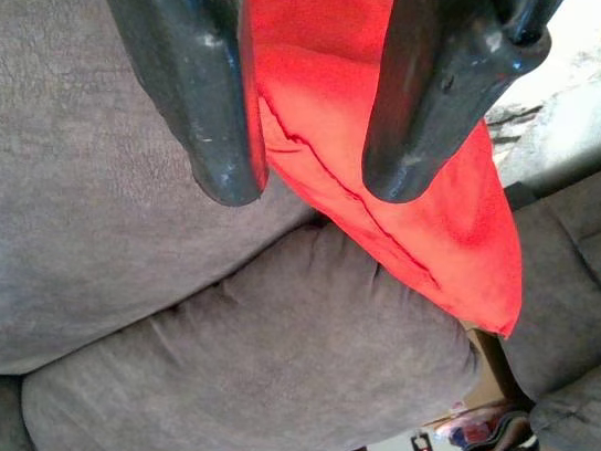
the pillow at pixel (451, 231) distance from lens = 30.2cm
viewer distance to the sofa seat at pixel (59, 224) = 32.6cm
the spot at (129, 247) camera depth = 36.4cm
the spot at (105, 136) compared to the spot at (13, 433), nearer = the spot at (105, 136)
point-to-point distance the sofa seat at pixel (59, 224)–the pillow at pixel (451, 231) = 28.7cm
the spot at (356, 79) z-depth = 22.6cm
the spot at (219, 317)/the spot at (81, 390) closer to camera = the spot at (219, 317)
